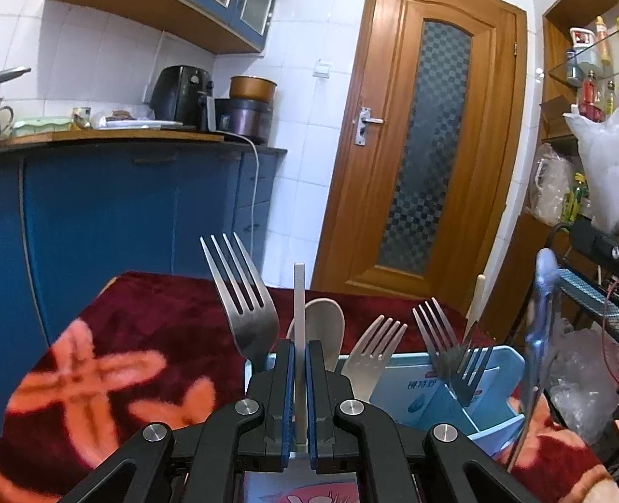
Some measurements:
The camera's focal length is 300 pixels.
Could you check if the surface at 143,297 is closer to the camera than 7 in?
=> no
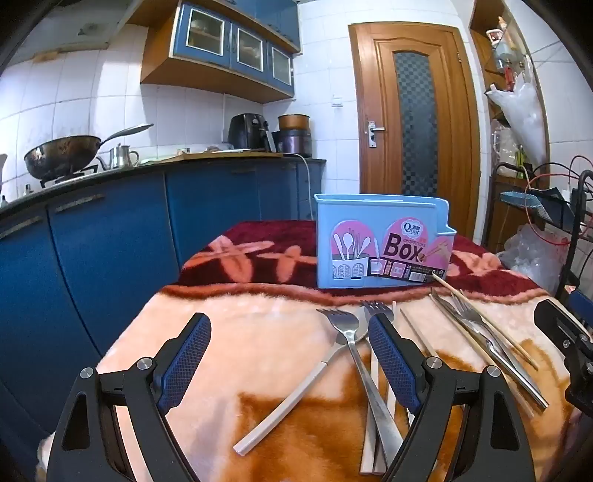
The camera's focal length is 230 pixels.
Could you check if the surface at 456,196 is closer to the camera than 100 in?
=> yes
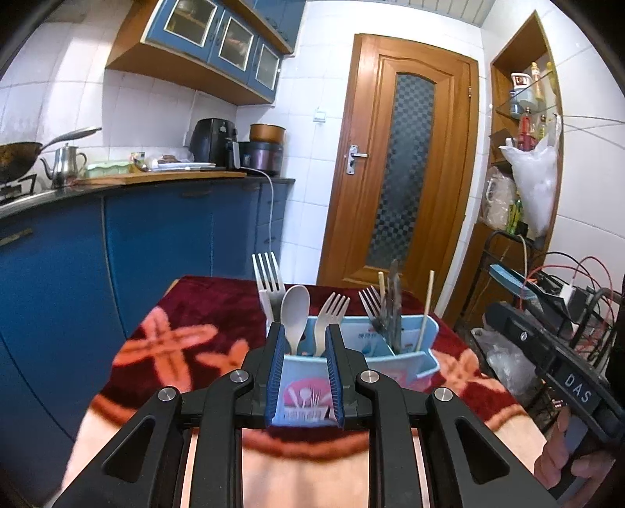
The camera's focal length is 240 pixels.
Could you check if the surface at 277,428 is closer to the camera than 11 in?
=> yes
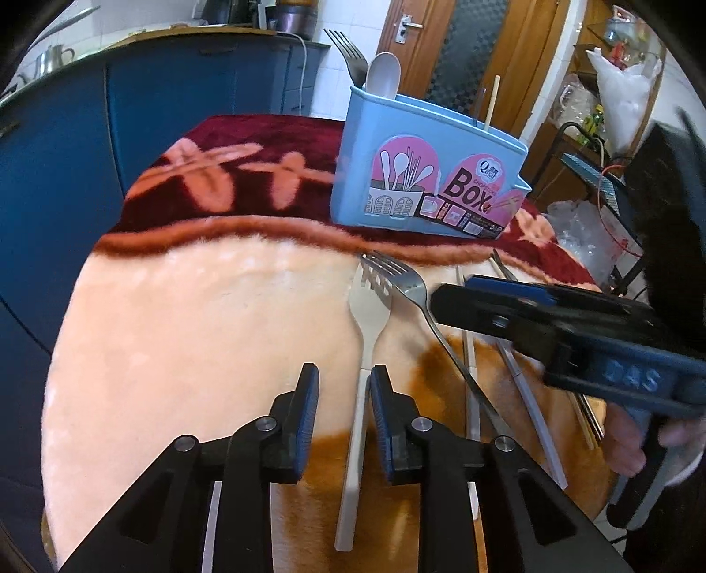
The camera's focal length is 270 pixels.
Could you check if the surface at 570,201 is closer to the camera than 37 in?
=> yes
